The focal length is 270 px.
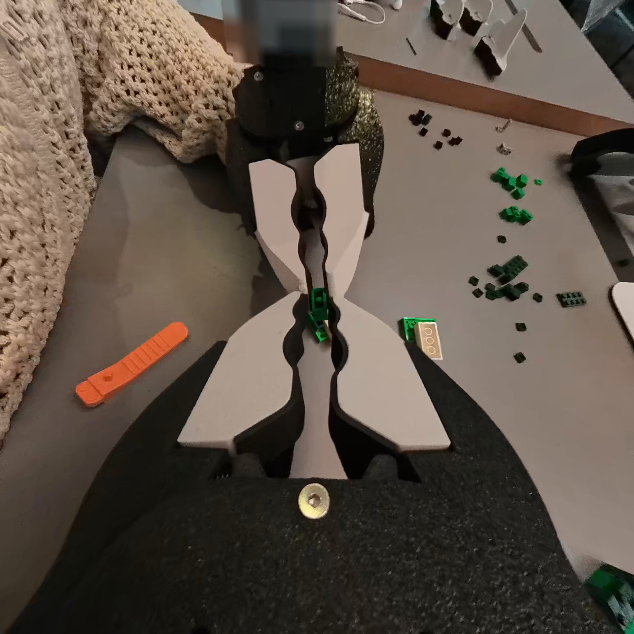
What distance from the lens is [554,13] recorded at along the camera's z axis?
1.818ft

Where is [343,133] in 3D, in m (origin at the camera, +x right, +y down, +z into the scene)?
(0.015, -0.104, 0.151)

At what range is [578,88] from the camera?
0.434 metres

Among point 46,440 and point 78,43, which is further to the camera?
point 78,43

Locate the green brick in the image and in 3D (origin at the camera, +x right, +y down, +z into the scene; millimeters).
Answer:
(318, 301), at (1, -8, 144)

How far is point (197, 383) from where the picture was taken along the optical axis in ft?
0.256

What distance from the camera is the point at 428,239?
0.286 metres

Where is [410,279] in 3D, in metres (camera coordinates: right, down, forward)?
(0.092, -0.037, 0.262)

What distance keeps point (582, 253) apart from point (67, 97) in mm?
521

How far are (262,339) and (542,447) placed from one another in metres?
0.266

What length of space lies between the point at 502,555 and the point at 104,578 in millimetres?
62

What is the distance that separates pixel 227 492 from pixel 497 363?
269 mm

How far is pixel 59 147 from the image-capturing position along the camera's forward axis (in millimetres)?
174

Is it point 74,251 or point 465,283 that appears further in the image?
point 465,283

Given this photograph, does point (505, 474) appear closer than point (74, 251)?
Yes

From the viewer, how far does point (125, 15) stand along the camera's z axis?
0.678ft

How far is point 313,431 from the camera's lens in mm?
193

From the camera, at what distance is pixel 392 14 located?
0.399 m

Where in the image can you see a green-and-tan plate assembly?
(422, 336)
